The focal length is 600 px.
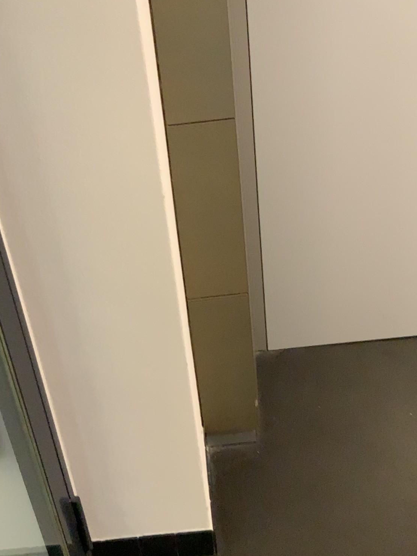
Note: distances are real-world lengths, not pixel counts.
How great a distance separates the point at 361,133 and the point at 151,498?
133 centimetres

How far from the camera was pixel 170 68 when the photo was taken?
1.40 m

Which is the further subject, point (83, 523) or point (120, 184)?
point (83, 523)

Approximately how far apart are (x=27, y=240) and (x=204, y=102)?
1.82 feet

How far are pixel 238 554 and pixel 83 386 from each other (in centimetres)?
67

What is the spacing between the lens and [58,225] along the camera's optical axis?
1192 millimetres

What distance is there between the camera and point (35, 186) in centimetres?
115

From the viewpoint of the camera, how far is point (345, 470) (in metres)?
1.85

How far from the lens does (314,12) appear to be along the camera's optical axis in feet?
5.97

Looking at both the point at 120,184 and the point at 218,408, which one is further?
the point at 218,408

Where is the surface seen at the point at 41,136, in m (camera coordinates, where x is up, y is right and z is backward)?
(0.26, -0.31, -1.10)

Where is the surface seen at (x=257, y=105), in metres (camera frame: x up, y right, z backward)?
(0.57, 0.16, -1.96)

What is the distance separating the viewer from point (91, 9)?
3.29 feet

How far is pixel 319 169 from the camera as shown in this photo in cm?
208

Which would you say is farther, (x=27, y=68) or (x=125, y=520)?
(x=125, y=520)

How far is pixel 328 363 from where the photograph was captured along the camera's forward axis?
2.32 meters

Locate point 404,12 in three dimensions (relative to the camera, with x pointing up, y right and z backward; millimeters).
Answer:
(823, 606, -1830)

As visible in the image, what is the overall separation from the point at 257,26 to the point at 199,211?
0.68m

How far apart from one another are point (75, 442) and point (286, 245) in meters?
1.10

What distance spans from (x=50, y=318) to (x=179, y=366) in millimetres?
314

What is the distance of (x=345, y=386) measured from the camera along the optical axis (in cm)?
220

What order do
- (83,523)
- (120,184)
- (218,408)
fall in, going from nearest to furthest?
(120,184) < (83,523) < (218,408)

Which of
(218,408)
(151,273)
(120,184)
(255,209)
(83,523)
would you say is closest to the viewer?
(120,184)
